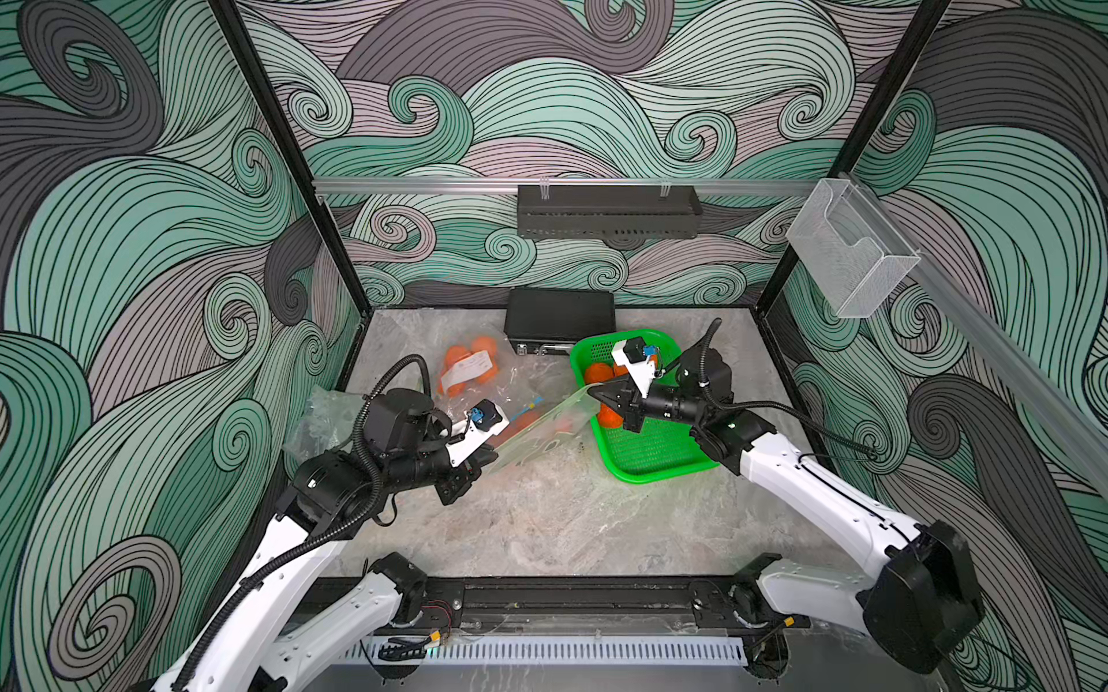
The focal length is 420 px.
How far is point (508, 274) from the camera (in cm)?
119.1
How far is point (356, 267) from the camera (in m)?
1.164
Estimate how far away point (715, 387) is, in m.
0.570
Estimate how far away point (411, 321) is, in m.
1.205
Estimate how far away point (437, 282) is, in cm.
123.1
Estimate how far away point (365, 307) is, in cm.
124.9
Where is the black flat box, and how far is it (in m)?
(528, 313), 1.146 m
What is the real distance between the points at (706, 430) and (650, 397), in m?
0.098
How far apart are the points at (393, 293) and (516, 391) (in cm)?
56.4
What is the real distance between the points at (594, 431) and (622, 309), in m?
0.485
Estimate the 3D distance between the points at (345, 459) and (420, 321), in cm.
77.1
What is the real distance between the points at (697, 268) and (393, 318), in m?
0.879
